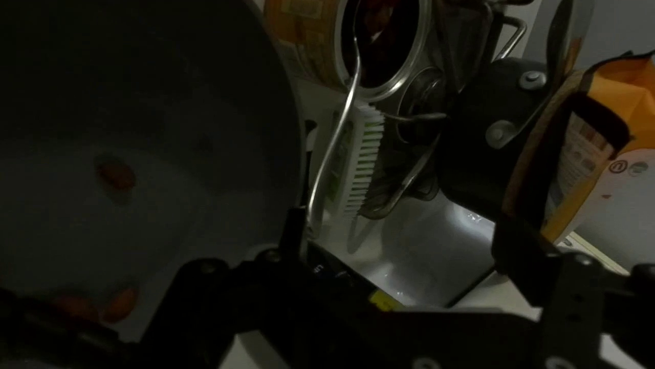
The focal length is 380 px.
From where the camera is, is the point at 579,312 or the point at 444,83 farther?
the point at 444,83

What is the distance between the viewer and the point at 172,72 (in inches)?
6.24

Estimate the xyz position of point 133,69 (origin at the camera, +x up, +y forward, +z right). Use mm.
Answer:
(47, 151, -79)

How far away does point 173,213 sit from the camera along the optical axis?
191 millimetres

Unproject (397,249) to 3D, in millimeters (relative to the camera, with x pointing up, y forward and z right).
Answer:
(-76, 450, 80)

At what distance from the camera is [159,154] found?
0.175 meters

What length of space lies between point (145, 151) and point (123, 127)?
0.014 m

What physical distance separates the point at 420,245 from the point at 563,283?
0.383m

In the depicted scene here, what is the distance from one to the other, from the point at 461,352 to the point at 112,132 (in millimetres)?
155

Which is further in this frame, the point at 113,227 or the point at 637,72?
the point at 637,72

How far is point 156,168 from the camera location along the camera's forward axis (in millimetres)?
177

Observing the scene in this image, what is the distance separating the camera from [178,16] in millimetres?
141

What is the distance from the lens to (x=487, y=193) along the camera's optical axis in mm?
345

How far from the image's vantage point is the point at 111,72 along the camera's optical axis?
14.7cm

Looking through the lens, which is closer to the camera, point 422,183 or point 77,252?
point 77,252

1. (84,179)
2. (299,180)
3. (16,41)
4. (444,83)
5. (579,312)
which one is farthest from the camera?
(444,83)

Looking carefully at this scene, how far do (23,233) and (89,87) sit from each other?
65 millimetres

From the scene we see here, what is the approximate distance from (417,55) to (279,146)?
122mm

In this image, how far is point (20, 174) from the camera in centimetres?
14.3

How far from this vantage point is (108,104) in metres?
0.153

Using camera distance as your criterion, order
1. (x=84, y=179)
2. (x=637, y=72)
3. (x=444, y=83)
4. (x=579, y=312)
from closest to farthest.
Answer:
(x=579, y=312) → (x=84, y=179) → (x=637, y=72) → (x=444, y=83)

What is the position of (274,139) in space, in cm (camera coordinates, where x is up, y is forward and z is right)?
(2.3, 18.1, -2.7)

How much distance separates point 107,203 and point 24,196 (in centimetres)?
2.9
